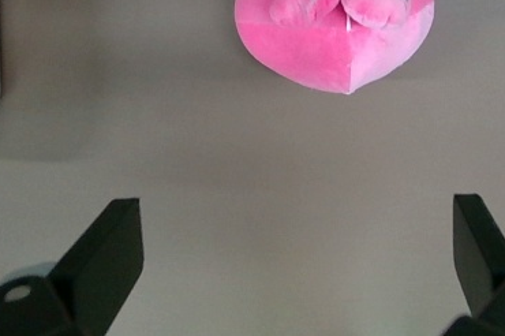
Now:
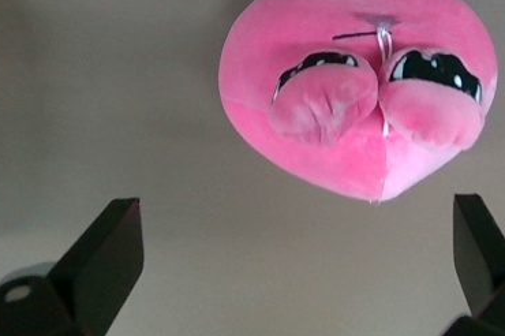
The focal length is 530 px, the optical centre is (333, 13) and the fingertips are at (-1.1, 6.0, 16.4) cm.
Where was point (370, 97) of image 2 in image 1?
out of view
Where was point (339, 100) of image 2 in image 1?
out of view
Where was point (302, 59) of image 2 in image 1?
out of view
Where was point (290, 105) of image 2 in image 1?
[283, 0]
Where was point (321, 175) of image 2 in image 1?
[307, 70]
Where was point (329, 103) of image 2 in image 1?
out of view
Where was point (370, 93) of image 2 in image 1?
out of view
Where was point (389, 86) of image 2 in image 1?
out of view
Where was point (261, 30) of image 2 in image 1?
out of view
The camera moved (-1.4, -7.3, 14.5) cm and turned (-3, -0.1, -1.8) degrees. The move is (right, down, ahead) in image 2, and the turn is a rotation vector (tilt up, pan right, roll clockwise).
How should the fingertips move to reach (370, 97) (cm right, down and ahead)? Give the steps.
Match in image 1: out of view, so can't triangulate
Estimated depth ≈ 24.4 cm
Right of the camera = (x − centre x) × depth ÷ focal length = (370 − 333) × 24.4 ÷ 530 = 1.7 cm
Down from the camera = (y − centre y) × depth ÷ focal length = (97 − 13) × 24.4 ÷ 530 = 3.9 cm
Offset = (right, down, depth) − fingertips = (1.7, 3.9, 24.4) − (-1.1, 6.0, 16.4) = (2.8, -2.1, 8.0) cm
Would the fingertips close on that exact spot? no
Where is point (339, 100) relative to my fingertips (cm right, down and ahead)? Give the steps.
Match in image 1: out of view, so can't triangulate
Estimated depth ≈ 23.3 cm
Right of the camera = (x − centre x) × depth ÷ focal length = (339 − 333) × 23.3 ÷ 530 = 0.3 cm
Down from the camera = (y − centre y) × depth ÷ focal length = (100 − 13) × 23.3 ÷ 530 = 3.8 cm
Offset = (right, down, depth) − fingertips = (0.3, 3.8, 23.3) − (-1.1, 6.0, 16.4) = (1.4, -2.2, 6.9) cm
Would the fingertips close on that exact spot? no
